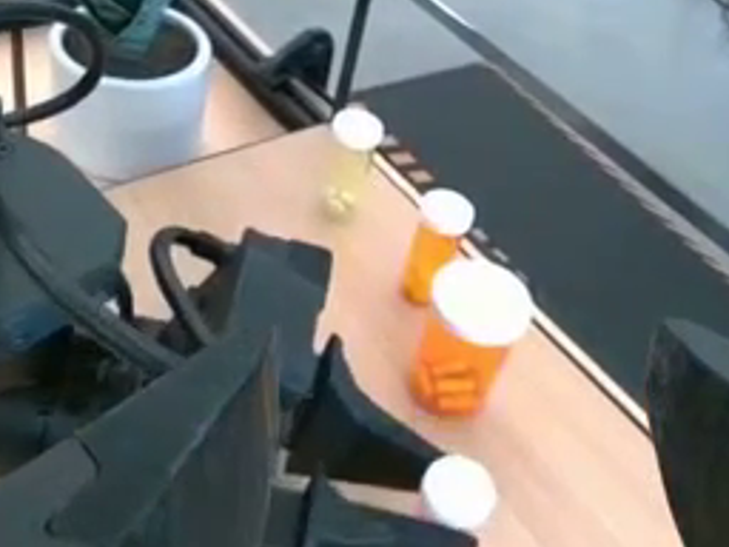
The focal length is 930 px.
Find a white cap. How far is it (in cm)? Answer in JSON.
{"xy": [457, 482], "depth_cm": 34.5}
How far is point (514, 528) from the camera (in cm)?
40.0
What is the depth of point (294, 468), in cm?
36.1
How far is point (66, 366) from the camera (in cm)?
29.0
